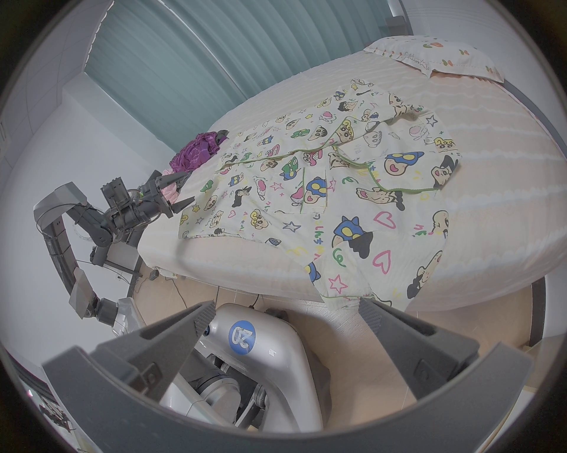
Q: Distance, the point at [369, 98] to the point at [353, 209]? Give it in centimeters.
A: 30.4 cm
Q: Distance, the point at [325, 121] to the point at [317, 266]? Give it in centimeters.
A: 32.3 cm
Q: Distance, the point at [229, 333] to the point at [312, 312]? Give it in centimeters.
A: 30.6 cm
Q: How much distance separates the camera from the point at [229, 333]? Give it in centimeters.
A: 36.7 cm
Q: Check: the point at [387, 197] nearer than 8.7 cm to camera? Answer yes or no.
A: No
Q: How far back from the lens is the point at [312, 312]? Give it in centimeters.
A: 52.2 cm
